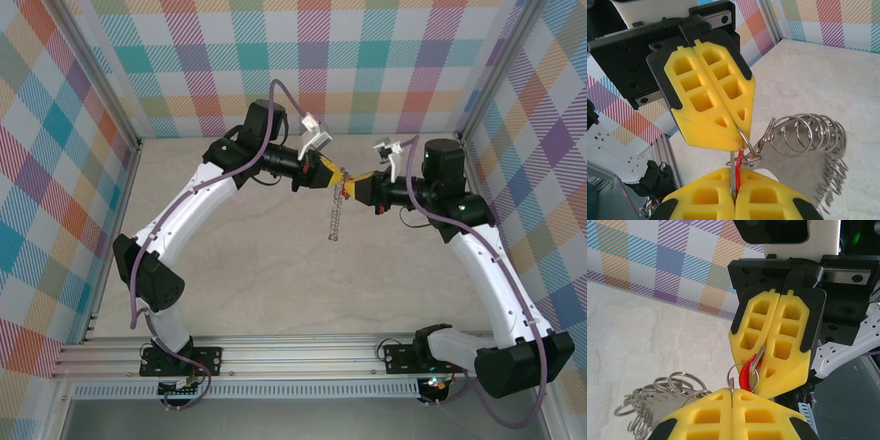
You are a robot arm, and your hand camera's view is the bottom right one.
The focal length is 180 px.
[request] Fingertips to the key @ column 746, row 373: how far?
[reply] 17 mm in a straight line.
